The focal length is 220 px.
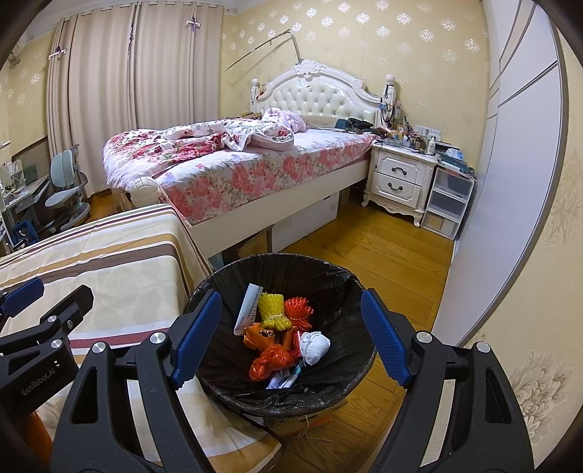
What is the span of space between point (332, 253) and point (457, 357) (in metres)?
1.28

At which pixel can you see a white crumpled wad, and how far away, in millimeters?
(314, 347), 302 millimeters

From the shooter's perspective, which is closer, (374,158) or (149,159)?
(149,159)

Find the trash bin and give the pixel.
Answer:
[218,287]

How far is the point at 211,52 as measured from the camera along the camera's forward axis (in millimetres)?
2248

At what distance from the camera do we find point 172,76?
81.10 inches

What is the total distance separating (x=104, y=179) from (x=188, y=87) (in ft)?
5.35

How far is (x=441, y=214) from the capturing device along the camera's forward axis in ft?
4.73

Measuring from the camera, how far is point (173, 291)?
22.4cm

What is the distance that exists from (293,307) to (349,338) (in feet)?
0.40

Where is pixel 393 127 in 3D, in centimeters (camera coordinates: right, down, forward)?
(91.2, -97.5, 170.8)

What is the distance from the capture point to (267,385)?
0.30 m

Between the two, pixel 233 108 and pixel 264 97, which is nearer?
pixel 264 97

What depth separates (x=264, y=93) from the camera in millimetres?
2455

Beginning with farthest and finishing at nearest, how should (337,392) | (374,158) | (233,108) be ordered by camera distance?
(233,108)
(374,158)
(337,392)

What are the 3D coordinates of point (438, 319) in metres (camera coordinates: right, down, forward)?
(0.666, 0.383, 0.813)

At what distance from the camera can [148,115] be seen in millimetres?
2098

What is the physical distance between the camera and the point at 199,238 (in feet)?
2.62

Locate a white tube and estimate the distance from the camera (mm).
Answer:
[249, 309], 350 mm

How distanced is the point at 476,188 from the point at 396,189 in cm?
66.7
